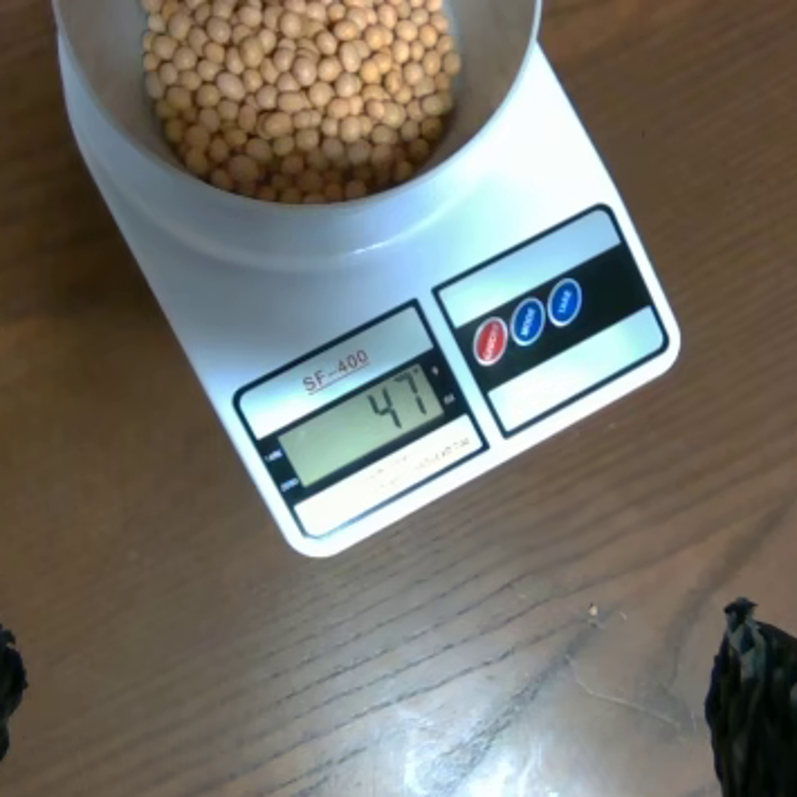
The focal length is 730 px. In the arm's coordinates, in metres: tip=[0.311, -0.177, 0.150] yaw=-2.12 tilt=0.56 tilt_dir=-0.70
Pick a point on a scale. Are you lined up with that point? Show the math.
Scale: pixel (546, 394)
Where the gripper would land: (323, 549)
Gap right in the picture: about 0.074 m
Gap up in the picture: about 0.052 m
Picture right, in the arm's axes = (cos(yaw), sin(yaw)) = (cos(-2.12), sin(-2.12)) = (-0.522, -0.853)
Picture up, in the arm's axes = (-sin(yaw), cos(yaw)) = (0.853, -0.522)
Move = gap right * picture right + gap up * picture up = 0.074 * (-0.522, -0.853) + 0.052 * (0.853, -0.522) = (0.006, -0.090) m
Goal = tip + move = (0.311, -0.177) + (0.006, -0.090) = (0.317, -0.267) m
Distance to move = sqrt(0.006^2 + (-0.090)^2) = 0.090 m
Lined up (within 0.02 m)? 0.090 >= 0.02, so no
